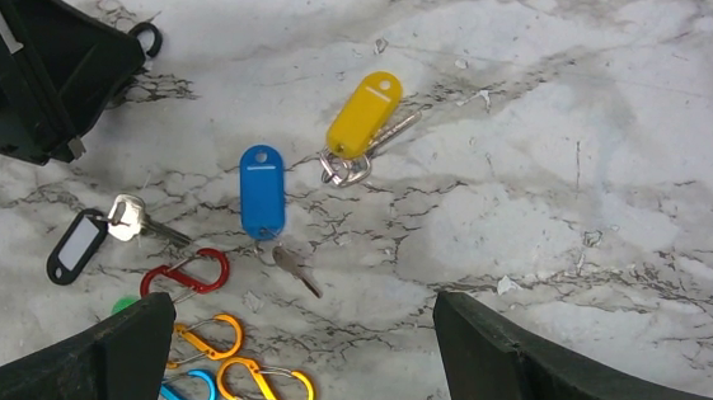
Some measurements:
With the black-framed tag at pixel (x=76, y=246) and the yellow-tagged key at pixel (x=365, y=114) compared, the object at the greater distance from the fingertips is the black-framed tag.
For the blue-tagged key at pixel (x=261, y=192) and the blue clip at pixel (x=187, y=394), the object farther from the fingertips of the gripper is the blue clip.
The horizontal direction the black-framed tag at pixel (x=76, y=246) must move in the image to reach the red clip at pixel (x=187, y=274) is right.
